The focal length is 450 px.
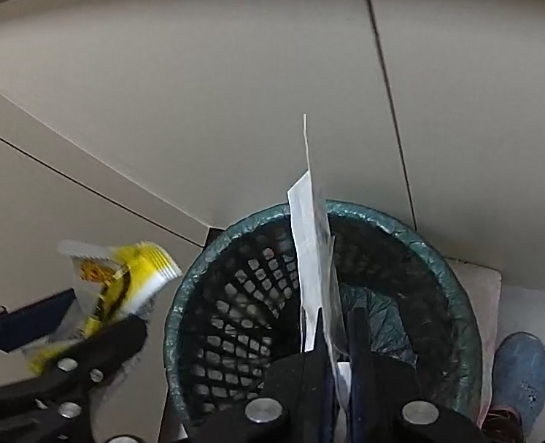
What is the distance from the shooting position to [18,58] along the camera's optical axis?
0.328m

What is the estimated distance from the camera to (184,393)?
39.8 cm

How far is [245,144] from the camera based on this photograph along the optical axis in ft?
1.271

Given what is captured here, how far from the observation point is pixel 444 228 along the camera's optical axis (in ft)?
1.518

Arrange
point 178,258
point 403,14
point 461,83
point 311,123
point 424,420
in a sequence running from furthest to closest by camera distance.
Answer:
point 178,258, point 311,123, point 461,83, point 403,14, point 424,420

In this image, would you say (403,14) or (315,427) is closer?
(315,427)

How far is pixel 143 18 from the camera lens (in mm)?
232

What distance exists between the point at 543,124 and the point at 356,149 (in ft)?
0.478

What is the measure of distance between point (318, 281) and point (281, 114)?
0.204 metres

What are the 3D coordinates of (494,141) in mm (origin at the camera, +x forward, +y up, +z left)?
(249, 49, -135)

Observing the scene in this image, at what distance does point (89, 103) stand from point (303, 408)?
0.388m

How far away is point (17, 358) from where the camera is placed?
513 mm

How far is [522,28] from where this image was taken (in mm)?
150

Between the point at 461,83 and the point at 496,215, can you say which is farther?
the point at 496,215

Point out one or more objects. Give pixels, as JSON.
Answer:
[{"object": "clear bag", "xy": [314, 263]}]

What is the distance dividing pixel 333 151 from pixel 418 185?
0.082 metres

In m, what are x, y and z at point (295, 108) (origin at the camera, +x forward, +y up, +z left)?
(0.293, 0.075, -0.015)

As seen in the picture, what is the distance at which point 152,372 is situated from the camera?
0.809m
